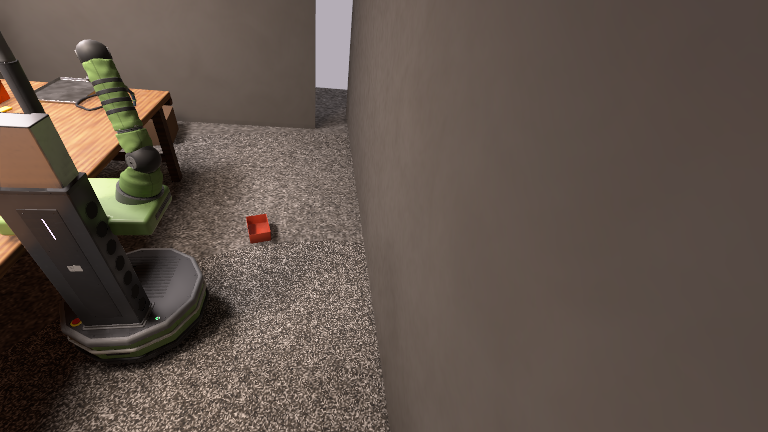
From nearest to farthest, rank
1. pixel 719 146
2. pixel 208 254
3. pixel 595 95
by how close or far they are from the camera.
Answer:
pixel 719 146 → pixel 595 95 → pixel 208 254

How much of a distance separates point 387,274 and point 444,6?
3.930ft

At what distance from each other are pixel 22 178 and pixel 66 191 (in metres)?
0.12

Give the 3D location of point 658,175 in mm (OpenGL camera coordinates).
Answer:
(292, 43, -354)

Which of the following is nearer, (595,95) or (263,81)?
(595,95)

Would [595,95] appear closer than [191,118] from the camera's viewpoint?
Yes

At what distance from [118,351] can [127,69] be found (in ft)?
10.14

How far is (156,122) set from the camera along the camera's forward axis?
257.3cm

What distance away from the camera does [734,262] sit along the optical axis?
0.29 m

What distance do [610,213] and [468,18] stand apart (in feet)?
2.06

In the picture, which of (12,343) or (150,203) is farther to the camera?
(12,343)

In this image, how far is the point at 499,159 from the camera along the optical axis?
2.185 ft

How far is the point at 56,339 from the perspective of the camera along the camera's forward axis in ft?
5.76

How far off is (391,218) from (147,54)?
3342 millimetres

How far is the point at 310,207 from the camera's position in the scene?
2.88 metres

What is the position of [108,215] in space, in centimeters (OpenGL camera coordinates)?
(-111.6, 0.2, -134.7)

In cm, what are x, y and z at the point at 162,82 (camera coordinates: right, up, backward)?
(-232.8, 140.3, -349.7)

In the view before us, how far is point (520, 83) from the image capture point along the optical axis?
0.60m

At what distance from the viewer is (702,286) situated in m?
0.31

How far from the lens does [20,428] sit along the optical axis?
4.747 ft

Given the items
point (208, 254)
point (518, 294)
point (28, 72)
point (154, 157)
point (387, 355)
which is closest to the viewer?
point (518, 294)

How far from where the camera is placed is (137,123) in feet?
4.30

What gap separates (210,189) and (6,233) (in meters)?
1.64
